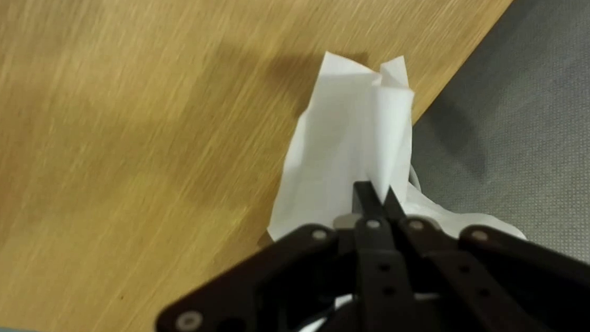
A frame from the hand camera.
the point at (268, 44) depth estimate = 25.5 cm
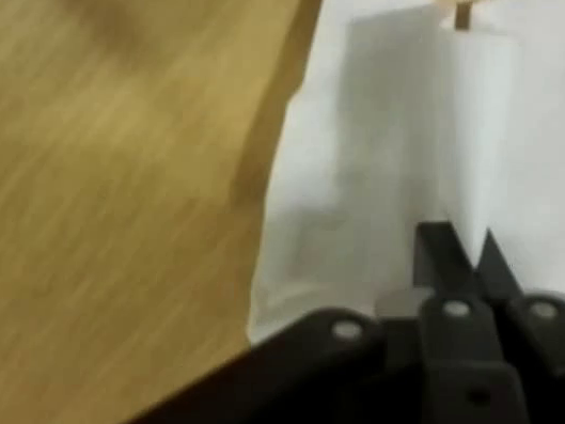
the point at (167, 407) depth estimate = 10.4 cm
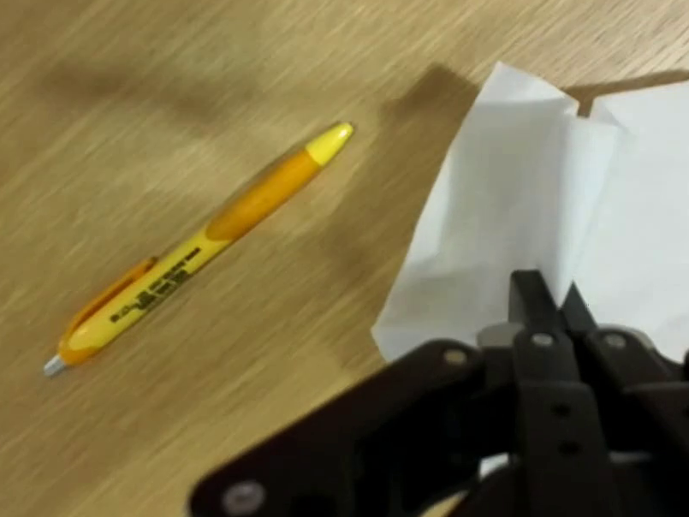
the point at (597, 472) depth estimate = 8.0 cm
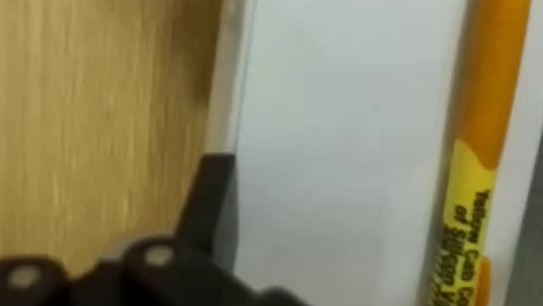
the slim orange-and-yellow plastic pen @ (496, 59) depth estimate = 15.0 cm
